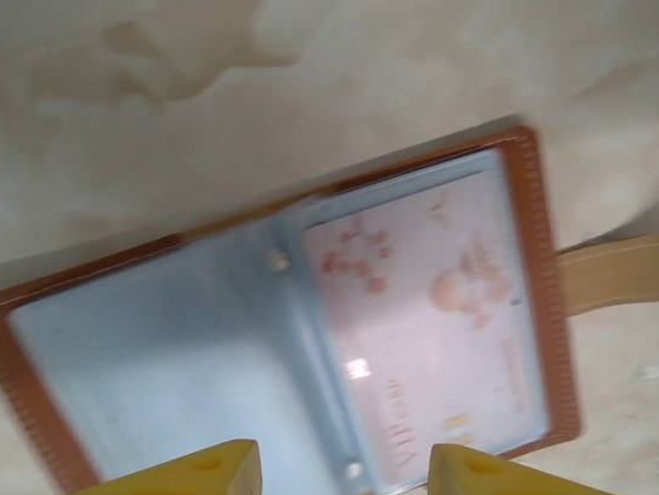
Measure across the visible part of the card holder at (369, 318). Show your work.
True size ≈ 16.4 cm
Edges: (41, 456), (557, 278)
Size in pixels = sqrt((557 - 41)^2 + (456 - 278)^2) = 546 px
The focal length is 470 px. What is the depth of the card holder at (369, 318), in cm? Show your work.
Distance = focal length * true size / size in pixels = 470 * 16.4 / 546 = 14.1 cm
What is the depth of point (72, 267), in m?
0.13
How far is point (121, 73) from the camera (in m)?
0.12
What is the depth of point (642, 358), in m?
0.16
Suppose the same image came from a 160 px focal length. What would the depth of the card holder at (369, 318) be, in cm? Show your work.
Distance = focal length * true size / size in pixels = 160 * 16.4 / 546 = 4.8 cm
